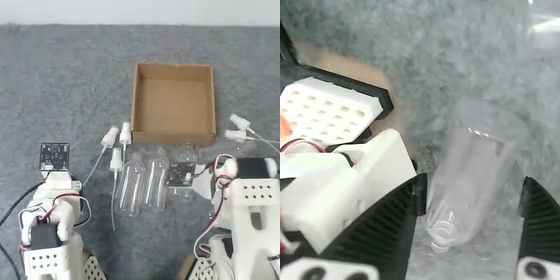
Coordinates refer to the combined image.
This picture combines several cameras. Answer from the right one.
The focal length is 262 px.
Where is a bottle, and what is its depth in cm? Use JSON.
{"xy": [479, 146], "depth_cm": 17.3}
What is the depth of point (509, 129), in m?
0.165
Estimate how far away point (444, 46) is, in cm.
15.0
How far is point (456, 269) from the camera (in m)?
0.245
